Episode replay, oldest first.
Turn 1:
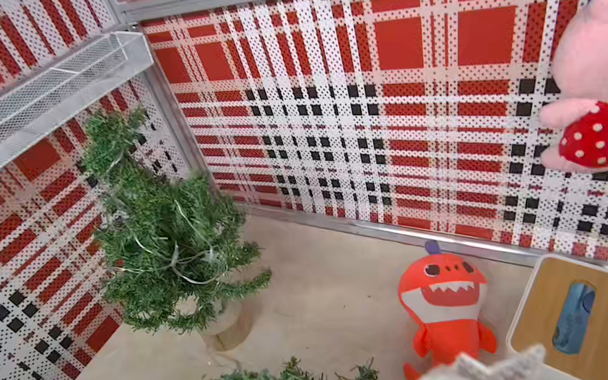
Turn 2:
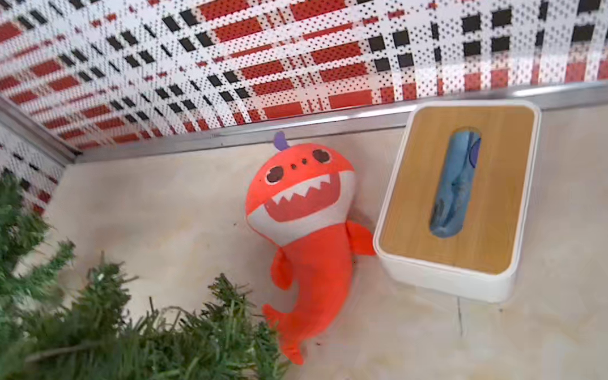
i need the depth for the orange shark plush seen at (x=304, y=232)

39 centimetres

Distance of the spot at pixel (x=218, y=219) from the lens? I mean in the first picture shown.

56 centimetres

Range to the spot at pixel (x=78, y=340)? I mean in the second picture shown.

19 centimetres

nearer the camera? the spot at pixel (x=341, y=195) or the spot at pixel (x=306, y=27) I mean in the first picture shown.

the spot at pixel (x=306, y=27)

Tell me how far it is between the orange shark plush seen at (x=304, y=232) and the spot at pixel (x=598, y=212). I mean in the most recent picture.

28 centimetres

